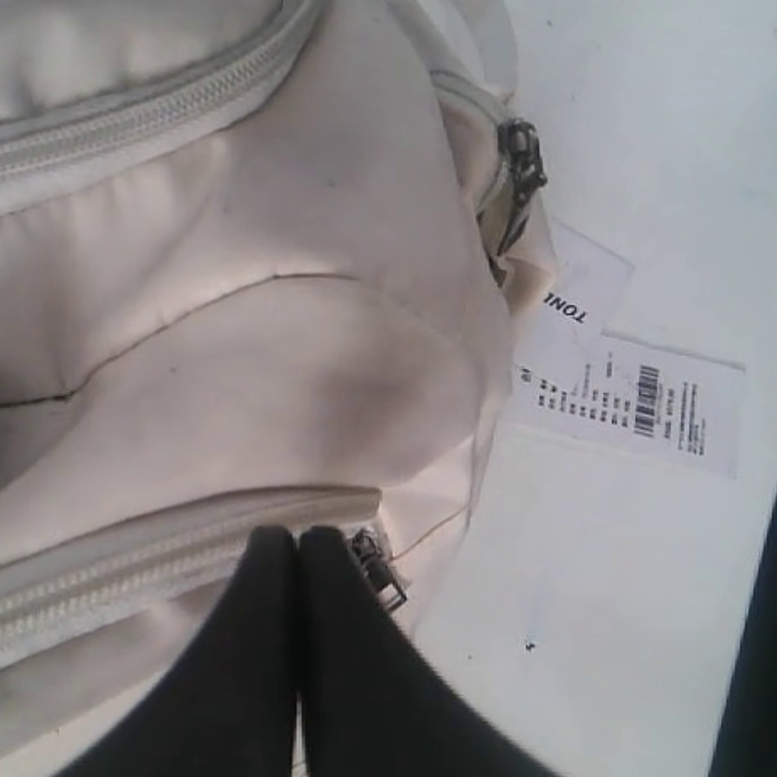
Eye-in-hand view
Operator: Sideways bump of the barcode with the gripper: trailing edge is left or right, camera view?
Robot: Left
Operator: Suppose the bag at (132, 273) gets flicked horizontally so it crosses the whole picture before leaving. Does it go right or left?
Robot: Right
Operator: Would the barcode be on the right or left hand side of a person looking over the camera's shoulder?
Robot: Right
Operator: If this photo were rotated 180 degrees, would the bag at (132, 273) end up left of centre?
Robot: No
